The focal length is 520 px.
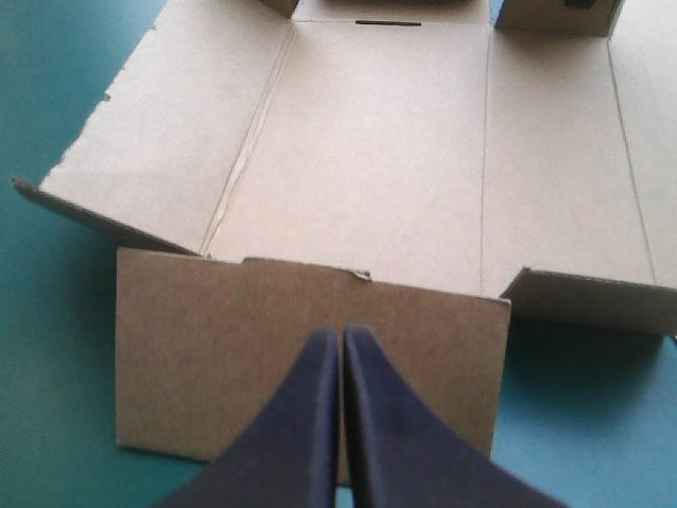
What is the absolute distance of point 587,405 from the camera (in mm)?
277

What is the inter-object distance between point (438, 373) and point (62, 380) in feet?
0.690

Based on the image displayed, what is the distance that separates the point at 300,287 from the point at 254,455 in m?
0.165

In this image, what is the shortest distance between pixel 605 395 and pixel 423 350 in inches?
4.60

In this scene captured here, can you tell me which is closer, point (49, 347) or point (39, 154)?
point (49, 347)

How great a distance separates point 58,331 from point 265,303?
0.514ft

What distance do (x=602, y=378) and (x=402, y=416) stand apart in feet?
0.803

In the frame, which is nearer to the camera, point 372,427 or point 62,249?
point 372,427

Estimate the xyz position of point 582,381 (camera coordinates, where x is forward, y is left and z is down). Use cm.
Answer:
(28.4, -12.8, 6.7)

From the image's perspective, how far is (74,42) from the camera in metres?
0.502

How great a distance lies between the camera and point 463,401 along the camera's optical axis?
0.757ft

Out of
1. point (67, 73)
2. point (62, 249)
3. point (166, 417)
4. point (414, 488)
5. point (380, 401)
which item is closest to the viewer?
point (414, 488)

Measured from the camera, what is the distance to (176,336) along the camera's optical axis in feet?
0.822

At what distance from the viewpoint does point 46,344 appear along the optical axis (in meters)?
0.313

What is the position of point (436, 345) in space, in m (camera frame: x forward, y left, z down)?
(0.229, -0.042, 0.039)

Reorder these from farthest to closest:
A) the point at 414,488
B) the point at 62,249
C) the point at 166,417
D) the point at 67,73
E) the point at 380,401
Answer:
the point at 67,73
the point at 62,249
the point at 166,417
the point at 380,401
the point at 414,488

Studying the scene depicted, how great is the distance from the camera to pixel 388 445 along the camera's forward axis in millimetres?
73

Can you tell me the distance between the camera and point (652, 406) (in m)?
0.277

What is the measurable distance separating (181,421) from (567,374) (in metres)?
0.200

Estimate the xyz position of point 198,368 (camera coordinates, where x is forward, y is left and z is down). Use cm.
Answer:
(25.1, 6.6, 5.4)

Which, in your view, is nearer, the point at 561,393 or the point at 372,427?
the point at 372,427

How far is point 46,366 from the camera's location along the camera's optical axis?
1.001 ft

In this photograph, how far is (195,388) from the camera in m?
0.253
